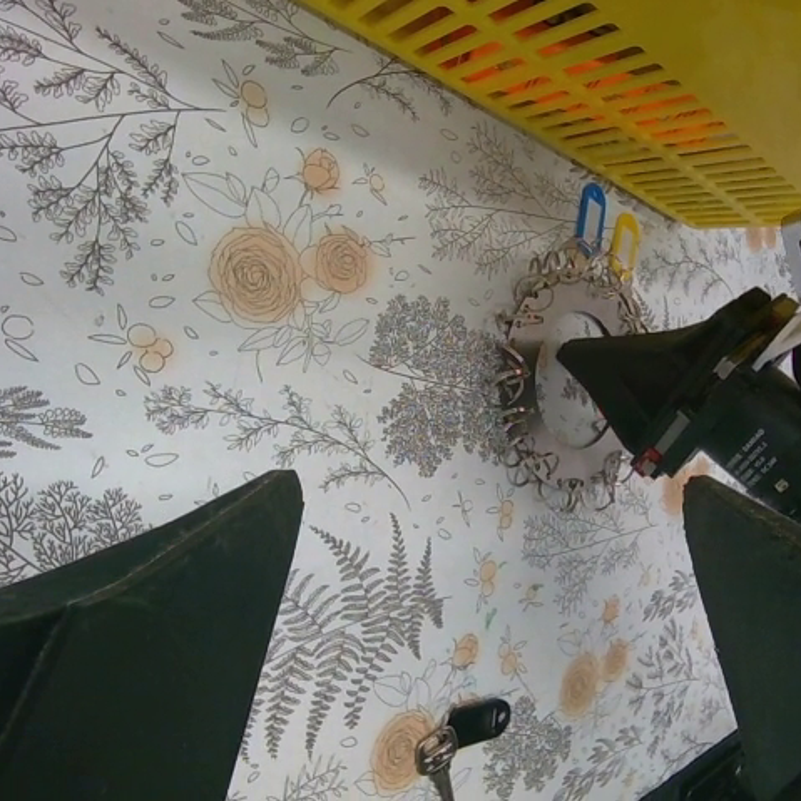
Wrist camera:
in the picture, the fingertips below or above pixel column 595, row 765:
above
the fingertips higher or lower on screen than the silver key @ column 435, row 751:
higher
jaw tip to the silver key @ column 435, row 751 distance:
248 millimeters
